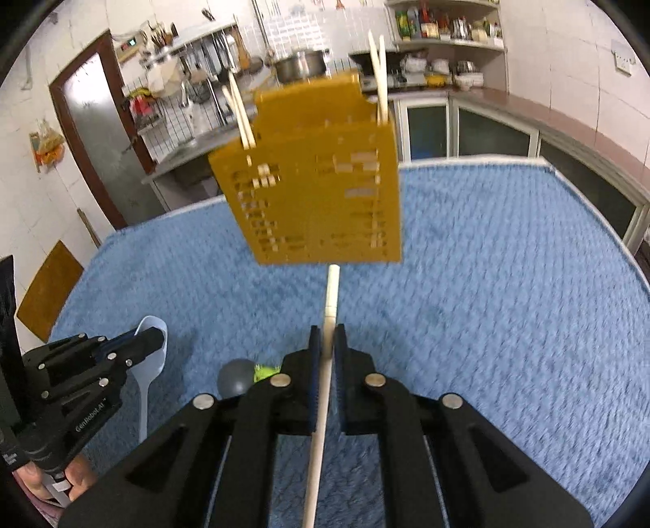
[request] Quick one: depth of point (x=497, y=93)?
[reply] Approximately 88.5 cm
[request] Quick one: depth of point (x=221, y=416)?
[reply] Approximately 6.1 cm
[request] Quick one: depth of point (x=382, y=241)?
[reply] Approximately 21.6 cm
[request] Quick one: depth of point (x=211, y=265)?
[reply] Approximately 28.7 cm
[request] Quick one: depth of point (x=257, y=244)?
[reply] Approximately 24.6 cm
